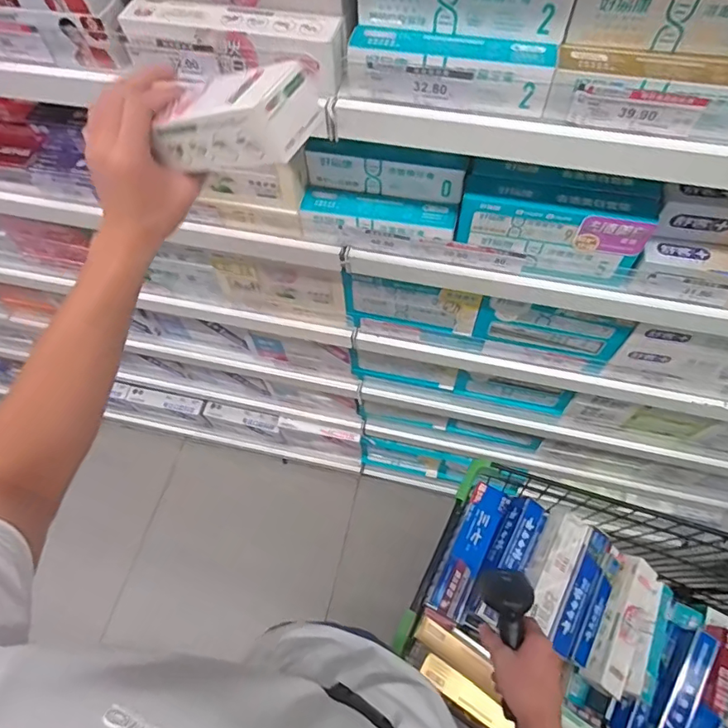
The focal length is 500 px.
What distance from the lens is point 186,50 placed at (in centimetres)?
50.9

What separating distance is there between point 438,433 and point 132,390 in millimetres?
886

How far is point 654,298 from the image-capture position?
25.59 inches

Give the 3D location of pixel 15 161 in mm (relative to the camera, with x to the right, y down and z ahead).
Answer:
(-522, -303, 751)

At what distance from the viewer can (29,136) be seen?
740 millimetres

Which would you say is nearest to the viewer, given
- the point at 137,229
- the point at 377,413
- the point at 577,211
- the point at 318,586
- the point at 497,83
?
the point at 137,229

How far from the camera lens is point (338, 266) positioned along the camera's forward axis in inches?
28.90

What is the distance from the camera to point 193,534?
1.514 meters

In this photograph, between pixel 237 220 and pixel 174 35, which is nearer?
pixel 174 35

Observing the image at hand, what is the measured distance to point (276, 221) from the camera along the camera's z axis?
0.704m

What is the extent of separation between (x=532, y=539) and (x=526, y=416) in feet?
0.906

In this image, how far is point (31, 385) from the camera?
423 millimetres

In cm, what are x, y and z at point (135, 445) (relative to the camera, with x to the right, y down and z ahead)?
(-69.0, 24.6, 151.2)

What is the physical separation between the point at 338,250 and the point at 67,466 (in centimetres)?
44.2

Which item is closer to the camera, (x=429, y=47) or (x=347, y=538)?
(x=429, y=47)

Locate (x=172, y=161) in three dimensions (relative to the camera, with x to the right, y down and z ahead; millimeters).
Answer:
(-154, -162, 403)

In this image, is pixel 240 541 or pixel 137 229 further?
pixel 240 541

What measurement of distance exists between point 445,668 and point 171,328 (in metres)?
0.878

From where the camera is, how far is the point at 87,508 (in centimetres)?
145.1

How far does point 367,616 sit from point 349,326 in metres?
0.949

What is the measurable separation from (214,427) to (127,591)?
52.4 centimetres

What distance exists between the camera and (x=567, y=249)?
0.626m

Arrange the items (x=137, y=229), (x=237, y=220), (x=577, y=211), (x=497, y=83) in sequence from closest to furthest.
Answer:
(x=137, y=229) → (x=497, y=83) → (x=577, y=211) → (x=237, y=220)
